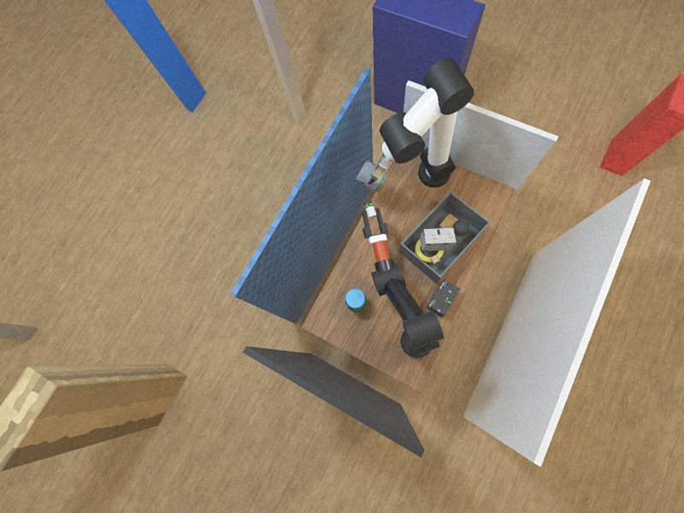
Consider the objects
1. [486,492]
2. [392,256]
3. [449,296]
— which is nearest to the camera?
[449,296]

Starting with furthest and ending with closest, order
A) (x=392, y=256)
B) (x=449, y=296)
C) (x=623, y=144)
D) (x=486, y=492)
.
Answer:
(x=623, y=144), (x=486, y=492), (x=392, y=256), (x=449, y=296)

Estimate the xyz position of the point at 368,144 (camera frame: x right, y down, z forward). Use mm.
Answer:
(128, -552, 1869)

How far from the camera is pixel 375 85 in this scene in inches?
92.61

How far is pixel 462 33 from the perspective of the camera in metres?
1.739

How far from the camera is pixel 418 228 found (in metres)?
1.542

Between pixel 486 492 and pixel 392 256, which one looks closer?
pixel 392 256

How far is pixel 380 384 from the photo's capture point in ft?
6.769

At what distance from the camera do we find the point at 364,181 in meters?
1.455

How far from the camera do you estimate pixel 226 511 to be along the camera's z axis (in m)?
1.968

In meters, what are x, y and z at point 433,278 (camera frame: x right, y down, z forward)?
(0.368, 0.088, 1.539)

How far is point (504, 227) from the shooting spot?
223.0cm

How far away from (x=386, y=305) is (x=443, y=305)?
22.8cm

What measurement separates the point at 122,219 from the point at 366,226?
1.850 m

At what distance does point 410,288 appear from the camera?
1.573 m

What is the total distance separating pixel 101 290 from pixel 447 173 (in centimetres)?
215.3

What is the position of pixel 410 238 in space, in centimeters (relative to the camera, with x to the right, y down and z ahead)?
(28.2, -7.5, 155.8)

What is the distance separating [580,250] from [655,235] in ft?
3.408

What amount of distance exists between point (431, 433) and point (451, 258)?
0.991 metres

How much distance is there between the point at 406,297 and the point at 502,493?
1.317m

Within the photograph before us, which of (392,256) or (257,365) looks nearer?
(392,256)

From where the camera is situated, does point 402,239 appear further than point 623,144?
No

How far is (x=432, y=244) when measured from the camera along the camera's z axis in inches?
58.31
